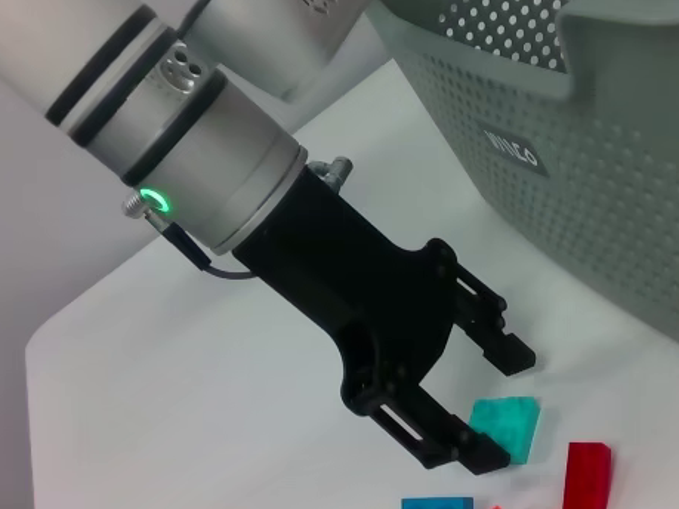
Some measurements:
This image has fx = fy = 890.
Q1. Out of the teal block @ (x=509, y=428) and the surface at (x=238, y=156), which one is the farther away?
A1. The teal block @ (x=509, y=428)

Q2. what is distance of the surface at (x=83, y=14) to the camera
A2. About 30.3cm

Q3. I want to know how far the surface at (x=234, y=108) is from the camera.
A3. About 32.9cm

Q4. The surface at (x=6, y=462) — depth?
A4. About 93.1cm

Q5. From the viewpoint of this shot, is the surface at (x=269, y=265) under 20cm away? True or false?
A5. False

